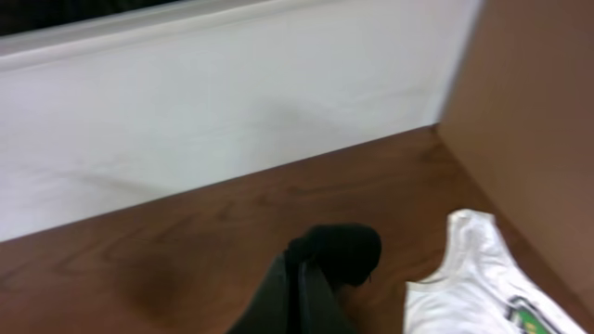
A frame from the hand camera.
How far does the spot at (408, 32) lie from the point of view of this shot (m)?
approximately 0.560 m
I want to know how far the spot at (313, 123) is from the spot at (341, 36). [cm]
approximately 19.3 cm
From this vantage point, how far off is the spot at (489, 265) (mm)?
approximately 525 mm
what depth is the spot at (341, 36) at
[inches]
approximately 20.8 in
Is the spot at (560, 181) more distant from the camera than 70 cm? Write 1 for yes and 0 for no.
0
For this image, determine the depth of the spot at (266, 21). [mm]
approximately 473 mm
